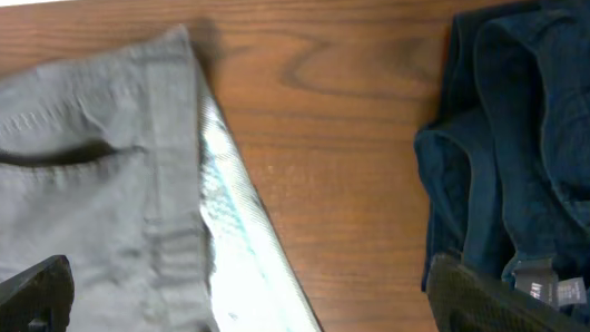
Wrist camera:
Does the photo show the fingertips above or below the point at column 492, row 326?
Above

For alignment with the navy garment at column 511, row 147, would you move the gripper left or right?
Right

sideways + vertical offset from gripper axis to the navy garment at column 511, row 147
Right by 16.7 cm, down by 2.1 cm

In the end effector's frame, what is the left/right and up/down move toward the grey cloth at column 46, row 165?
Left by 20.5 cm, down by 9.4 cm

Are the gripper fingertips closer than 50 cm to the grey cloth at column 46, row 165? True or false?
True

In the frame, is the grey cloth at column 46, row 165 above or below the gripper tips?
Above

